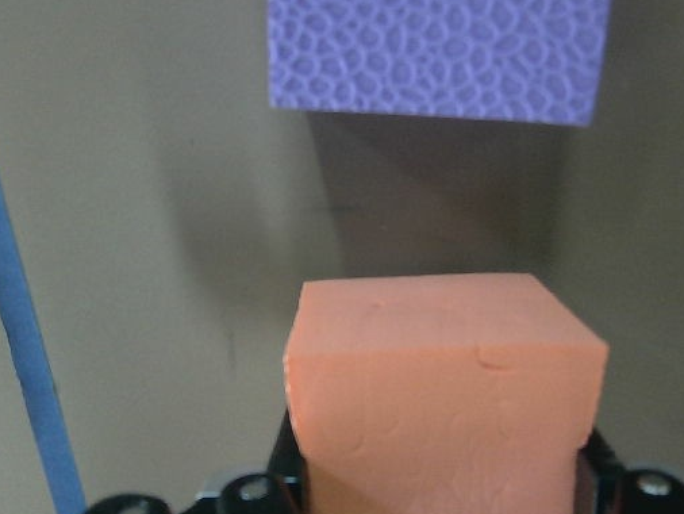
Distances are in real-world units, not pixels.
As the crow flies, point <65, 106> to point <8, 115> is 1.5 cm.
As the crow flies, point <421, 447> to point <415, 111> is 6.4 cm.
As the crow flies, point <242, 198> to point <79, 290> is 5.5 cm.
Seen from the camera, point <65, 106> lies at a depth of 17.6 cm.
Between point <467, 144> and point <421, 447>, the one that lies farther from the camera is point <467, 144>.
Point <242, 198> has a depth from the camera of 18.1 cm.
